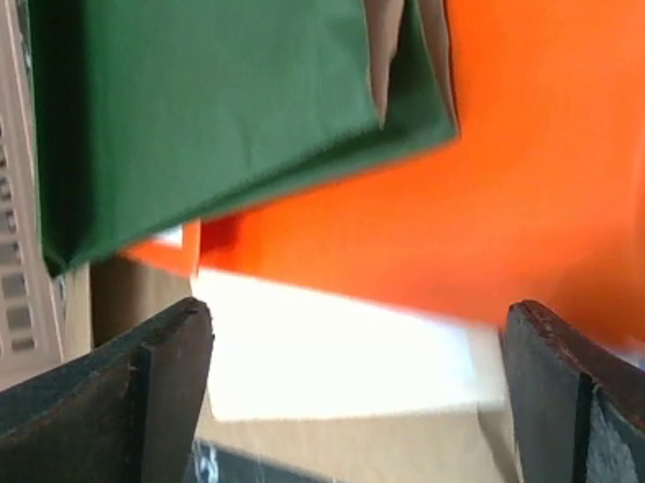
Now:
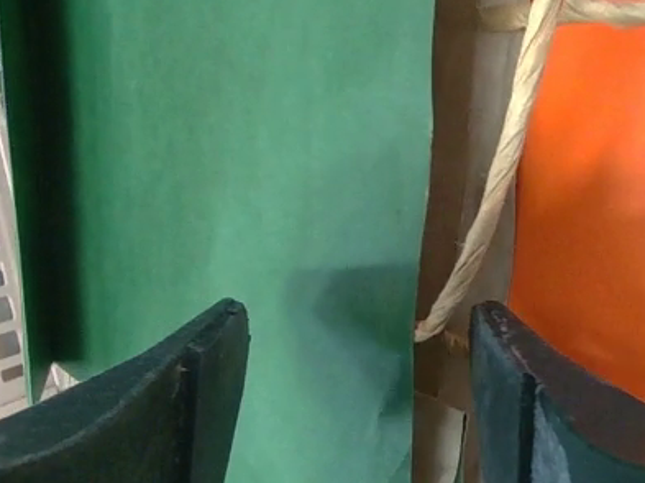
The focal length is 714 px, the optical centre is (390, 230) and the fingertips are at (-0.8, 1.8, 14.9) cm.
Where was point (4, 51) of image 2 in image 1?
[32, 31]
